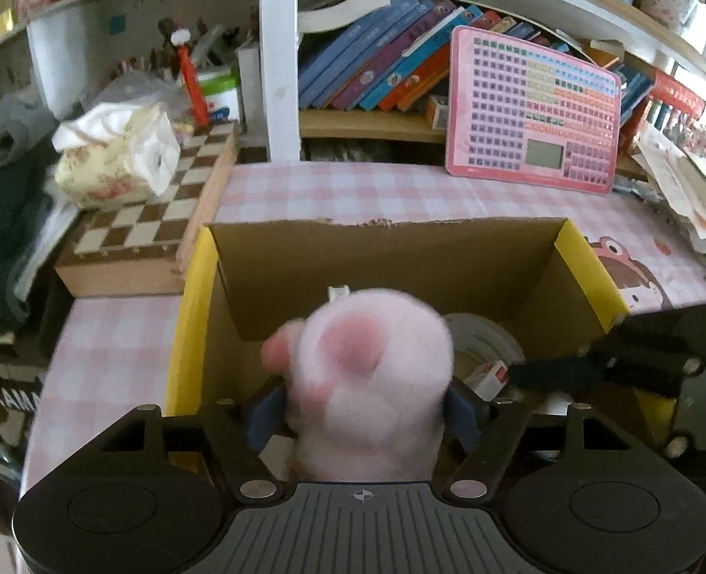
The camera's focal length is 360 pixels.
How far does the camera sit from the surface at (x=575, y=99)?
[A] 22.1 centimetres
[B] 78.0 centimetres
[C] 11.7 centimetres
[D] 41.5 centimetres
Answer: D
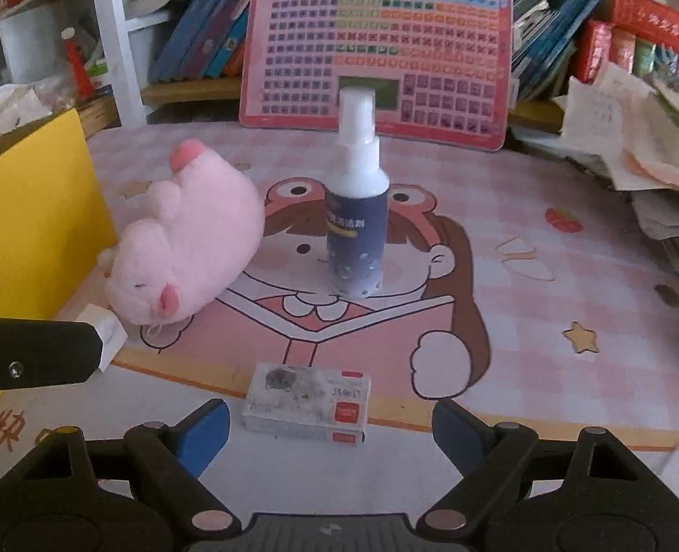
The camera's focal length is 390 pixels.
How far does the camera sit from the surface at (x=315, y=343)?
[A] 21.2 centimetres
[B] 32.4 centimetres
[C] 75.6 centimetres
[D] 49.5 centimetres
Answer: A
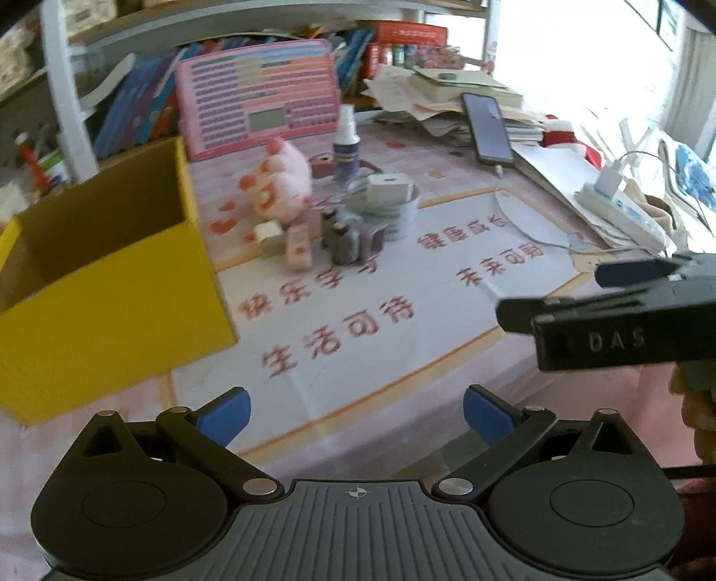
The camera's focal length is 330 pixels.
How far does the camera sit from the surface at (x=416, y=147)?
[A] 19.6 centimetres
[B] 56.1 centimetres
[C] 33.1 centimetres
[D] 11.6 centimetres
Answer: B
